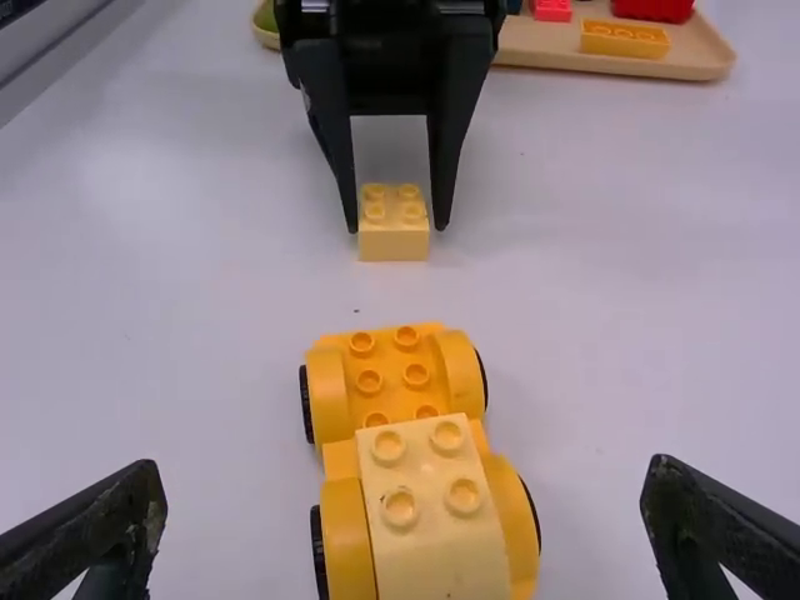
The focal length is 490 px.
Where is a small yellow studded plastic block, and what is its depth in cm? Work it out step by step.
Position in the image: (613, 38)
Edges: (581, 35), (670, 43)
Span in pixels = √((670 − 581)² + (43 − 35)²) = 89 px
Real span ≈ 6.4 cm
Depth = focal length × real span ÷ span in pixels = 490 × 6.4 ÷ 89 = 35.2 cm
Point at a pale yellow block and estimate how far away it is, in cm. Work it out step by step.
Position in the image: (431, 511)
Edges: (368, 523), (493, 505)
Span in pixels = √((493 − 368)² + (523 − 505)²) = 126 px
Real span ≈ 3.1 cm
Depth = focal length × real span ÷ span in pixels = 490 × 3.1 ÷ 126 = 12.1 cm
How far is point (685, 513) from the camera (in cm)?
8.0
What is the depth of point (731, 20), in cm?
46.7
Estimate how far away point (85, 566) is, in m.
0.073
